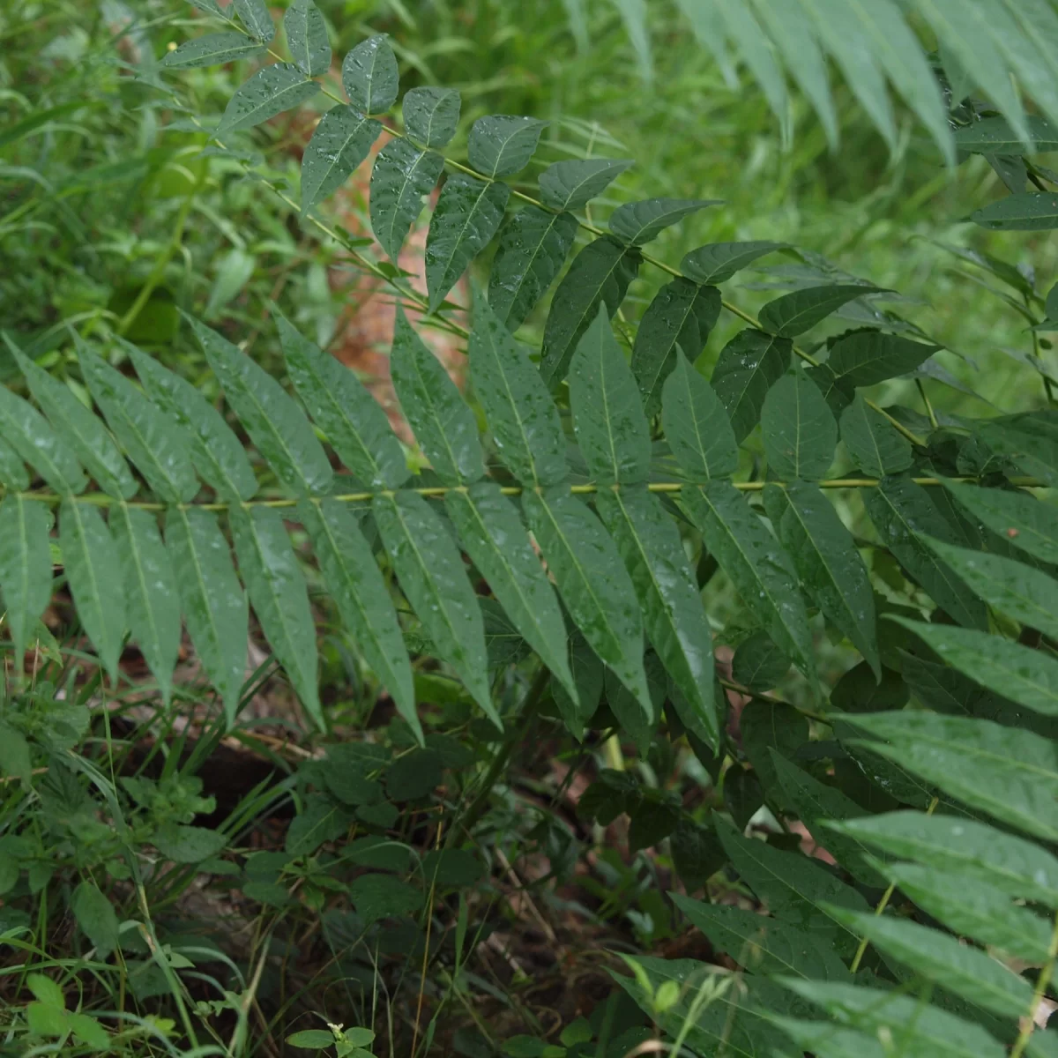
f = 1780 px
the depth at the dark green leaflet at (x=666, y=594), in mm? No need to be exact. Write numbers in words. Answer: seven hundred forty-nine millimetres
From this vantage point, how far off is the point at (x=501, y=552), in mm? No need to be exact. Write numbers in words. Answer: seven hundred thirty-one millimetres
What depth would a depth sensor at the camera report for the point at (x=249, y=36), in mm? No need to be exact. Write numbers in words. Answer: nine hundred four millimetres
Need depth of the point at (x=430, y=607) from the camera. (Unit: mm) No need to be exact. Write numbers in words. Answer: seven hundred sixteen millimetres
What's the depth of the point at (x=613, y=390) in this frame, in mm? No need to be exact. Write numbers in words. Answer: seven hundred seventy-one millimetres
